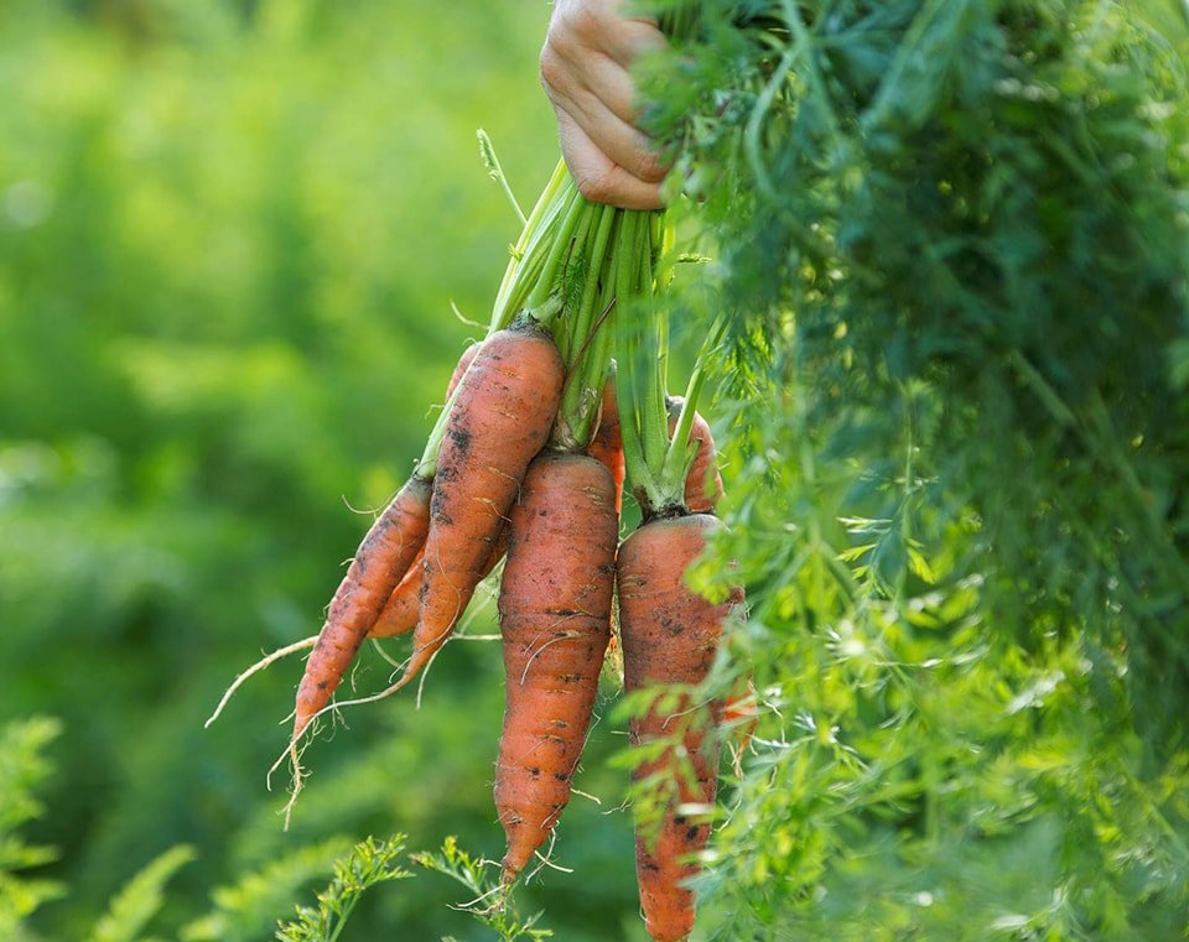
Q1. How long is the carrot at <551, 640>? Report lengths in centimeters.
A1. 16

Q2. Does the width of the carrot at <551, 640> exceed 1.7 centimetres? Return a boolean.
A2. True

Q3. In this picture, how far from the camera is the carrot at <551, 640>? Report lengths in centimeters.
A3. 85

